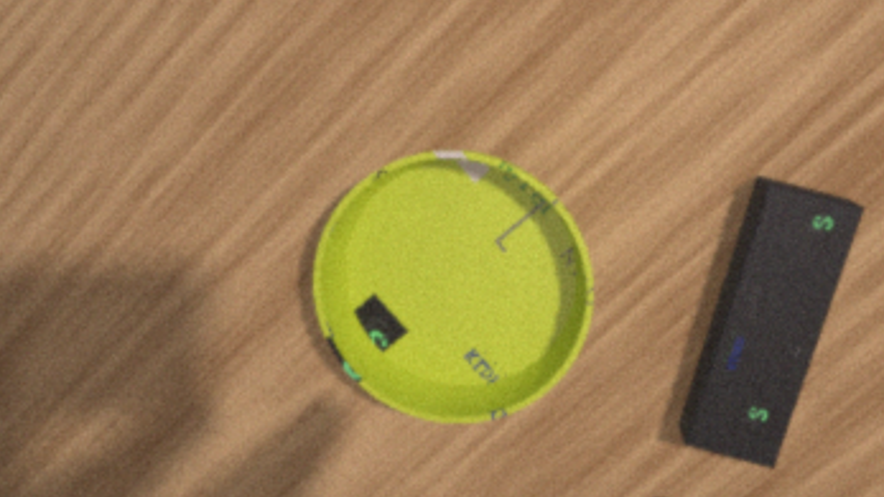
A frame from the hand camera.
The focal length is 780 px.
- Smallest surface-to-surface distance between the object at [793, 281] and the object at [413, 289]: 43 mm
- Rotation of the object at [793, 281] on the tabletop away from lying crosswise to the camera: 77 deg
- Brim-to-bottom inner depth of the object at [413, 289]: 18 mm
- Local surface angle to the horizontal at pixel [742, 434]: 0 deg
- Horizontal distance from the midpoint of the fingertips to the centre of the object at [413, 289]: 38 mm
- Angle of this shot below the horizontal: 73 deg
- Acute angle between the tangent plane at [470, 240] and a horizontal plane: 0 deg
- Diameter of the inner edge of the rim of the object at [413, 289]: 87 mm
